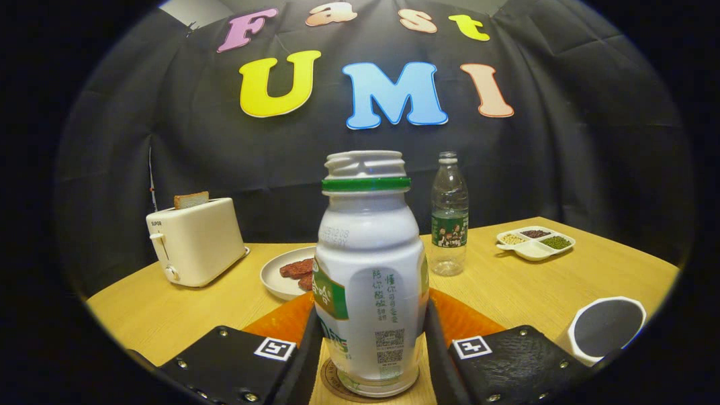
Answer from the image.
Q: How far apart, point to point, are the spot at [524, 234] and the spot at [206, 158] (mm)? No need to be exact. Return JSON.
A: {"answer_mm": 981}
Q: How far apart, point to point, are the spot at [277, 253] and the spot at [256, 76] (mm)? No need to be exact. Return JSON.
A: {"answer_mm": 703}
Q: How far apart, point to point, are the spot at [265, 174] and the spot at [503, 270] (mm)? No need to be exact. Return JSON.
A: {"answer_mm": 684}
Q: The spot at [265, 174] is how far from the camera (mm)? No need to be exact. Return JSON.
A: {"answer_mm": 650}
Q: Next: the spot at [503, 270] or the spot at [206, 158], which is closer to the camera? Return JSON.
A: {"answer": "spot at [503, 270]"}
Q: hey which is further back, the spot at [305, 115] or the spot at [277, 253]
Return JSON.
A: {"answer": "spot at [305, 115]"}
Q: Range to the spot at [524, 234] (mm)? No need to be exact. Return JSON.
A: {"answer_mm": 407}
